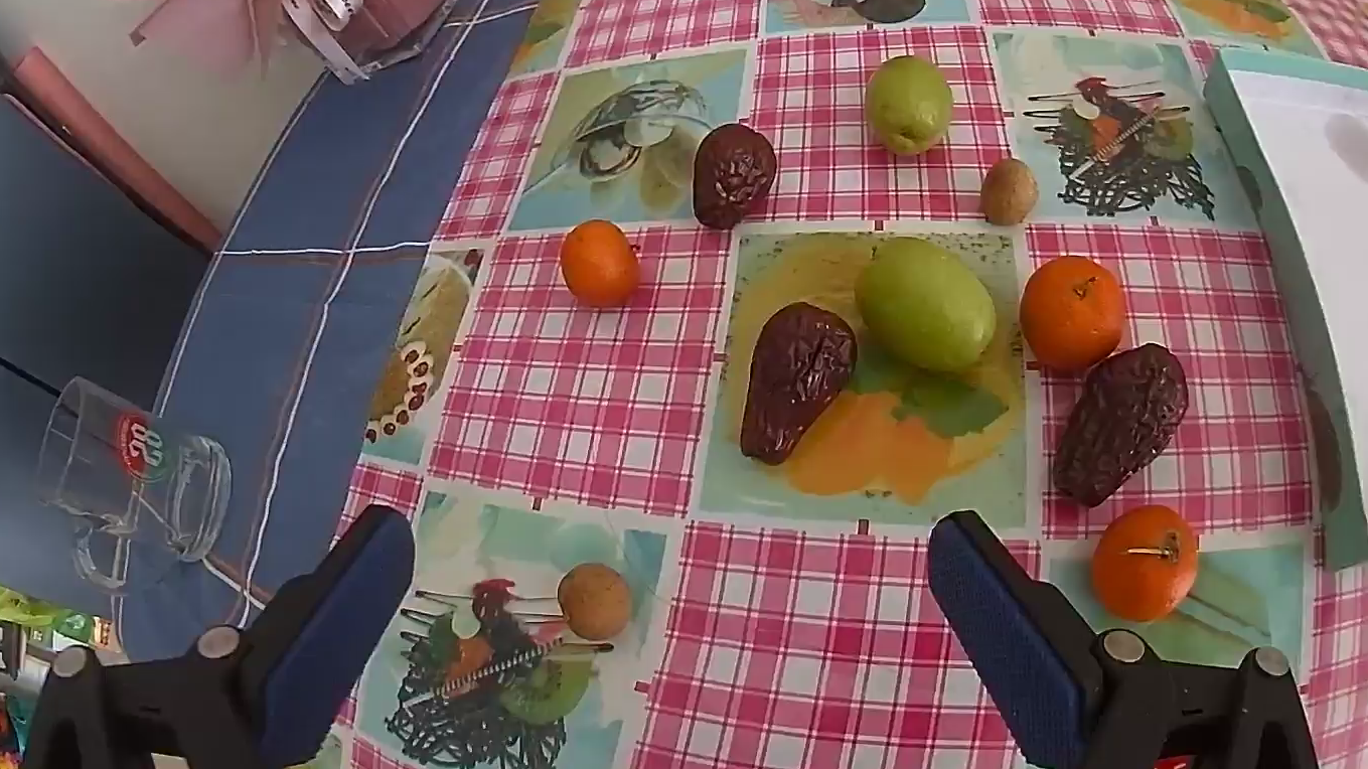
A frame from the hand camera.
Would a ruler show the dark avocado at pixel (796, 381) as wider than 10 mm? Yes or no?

Yes.

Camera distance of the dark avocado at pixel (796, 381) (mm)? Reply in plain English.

Around 192 mm.

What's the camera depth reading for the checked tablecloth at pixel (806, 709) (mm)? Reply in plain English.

It's 163 mm away.

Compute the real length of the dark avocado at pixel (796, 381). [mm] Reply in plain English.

Maybe 53 mm.

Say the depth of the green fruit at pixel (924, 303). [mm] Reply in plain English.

I'd estimate 182 mm.

